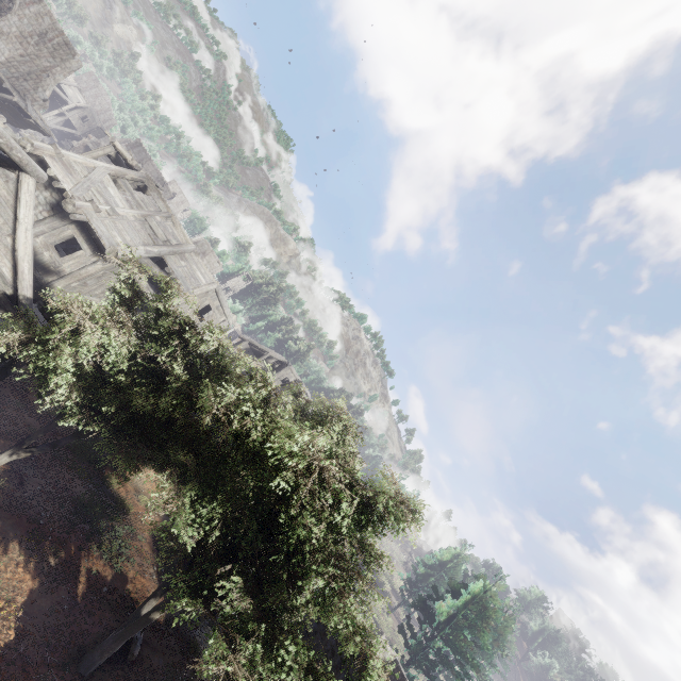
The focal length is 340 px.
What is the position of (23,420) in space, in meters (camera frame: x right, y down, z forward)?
(-12.11, 3.07, 13.02)

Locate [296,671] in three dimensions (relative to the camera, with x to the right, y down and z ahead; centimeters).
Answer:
(-77, 577, 593)

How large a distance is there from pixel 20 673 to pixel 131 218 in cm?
1624

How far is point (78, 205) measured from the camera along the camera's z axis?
13641 mm

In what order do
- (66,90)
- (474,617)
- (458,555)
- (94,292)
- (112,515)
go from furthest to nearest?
1. (66,90)
2. (458,555)
3. (474,617)
4. (94,292)
5. (112,515)

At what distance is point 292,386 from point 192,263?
12.3 meters

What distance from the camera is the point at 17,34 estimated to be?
73.4 feet

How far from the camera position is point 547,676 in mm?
65438

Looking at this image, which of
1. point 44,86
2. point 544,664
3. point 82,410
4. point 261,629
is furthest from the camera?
point 544,664

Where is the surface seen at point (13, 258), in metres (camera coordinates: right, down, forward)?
(-10.46, -2.64, 10.88)

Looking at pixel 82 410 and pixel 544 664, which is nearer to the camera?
pixel 82 410

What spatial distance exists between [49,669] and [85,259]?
44.6ft

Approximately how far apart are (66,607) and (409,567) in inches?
2863

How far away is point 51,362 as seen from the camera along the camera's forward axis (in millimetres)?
7375

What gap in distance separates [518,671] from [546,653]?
11.7 meters

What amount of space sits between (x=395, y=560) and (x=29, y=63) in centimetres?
7852

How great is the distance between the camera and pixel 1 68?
74.7 ft

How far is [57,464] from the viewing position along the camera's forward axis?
41.6 ft

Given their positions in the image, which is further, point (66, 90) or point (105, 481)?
point (66, 90)

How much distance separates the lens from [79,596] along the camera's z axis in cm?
910

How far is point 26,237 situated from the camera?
35.8ft

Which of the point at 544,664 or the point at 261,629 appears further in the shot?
the point at 544,664

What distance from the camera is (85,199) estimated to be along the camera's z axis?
14.3m
